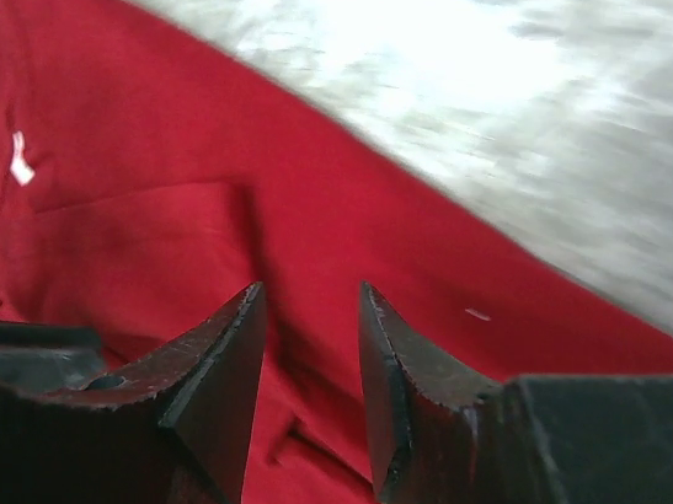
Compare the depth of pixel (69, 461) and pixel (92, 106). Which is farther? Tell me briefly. When pixel (69, 461) and pixel (92, 106) are compared by camera distance, the farther is pixel (92, 106).
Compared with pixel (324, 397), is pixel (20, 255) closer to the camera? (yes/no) No
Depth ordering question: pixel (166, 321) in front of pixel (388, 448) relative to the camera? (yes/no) No
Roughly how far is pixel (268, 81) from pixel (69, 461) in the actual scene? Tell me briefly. Pixel (268, 81) and pixel (69, 461) sit about 17.2 centimetres from each other.
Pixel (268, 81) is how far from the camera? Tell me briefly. From where the picture was taken, pixel (268, 81) is about 19.3 centimetres away.
